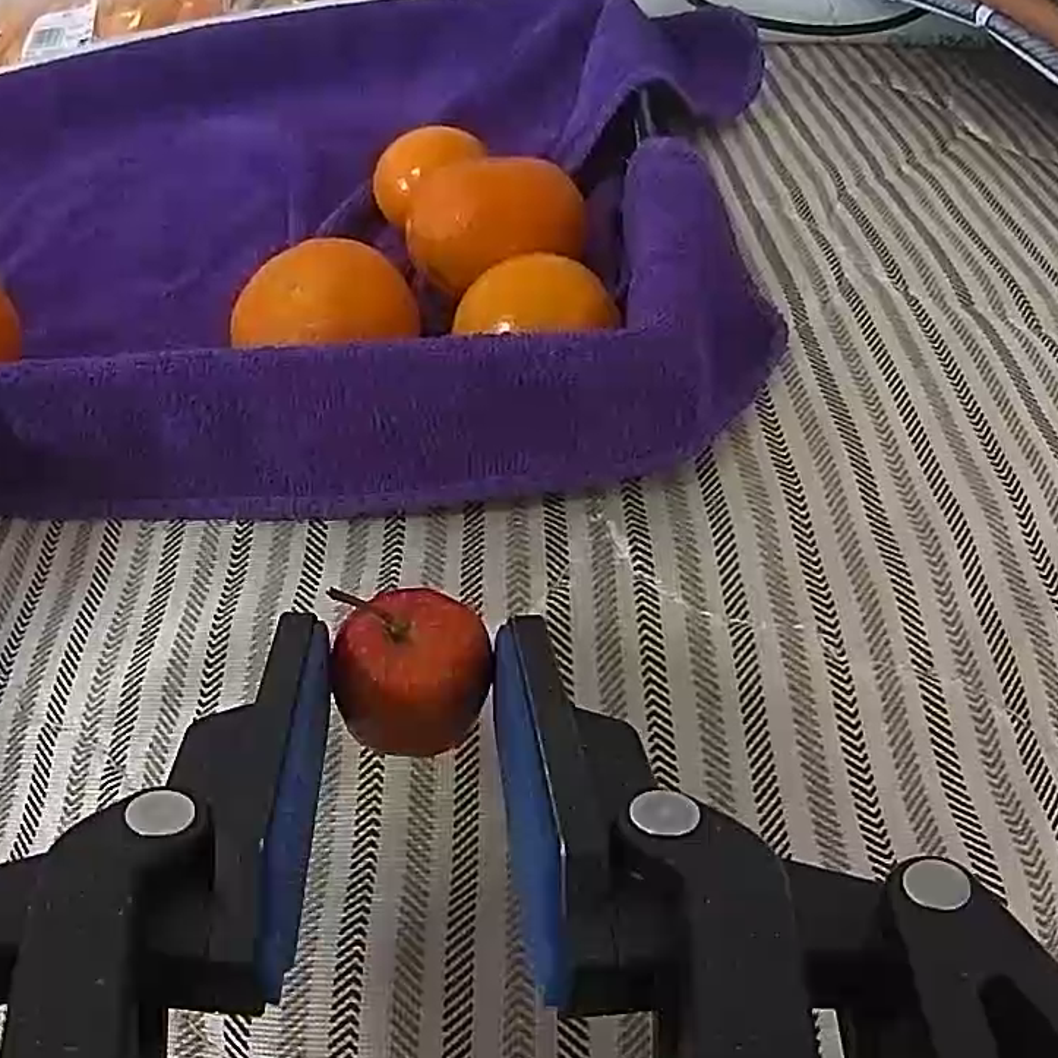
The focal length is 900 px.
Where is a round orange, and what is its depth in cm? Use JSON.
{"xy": [389, 185], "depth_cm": 22.6}
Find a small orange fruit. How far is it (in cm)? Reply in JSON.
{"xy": [324, 291], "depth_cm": 18.1}
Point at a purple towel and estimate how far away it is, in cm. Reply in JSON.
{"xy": [120, 185], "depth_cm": 30.7}
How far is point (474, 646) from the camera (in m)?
0.11
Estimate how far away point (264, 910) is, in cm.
6.8
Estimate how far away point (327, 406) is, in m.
0.17
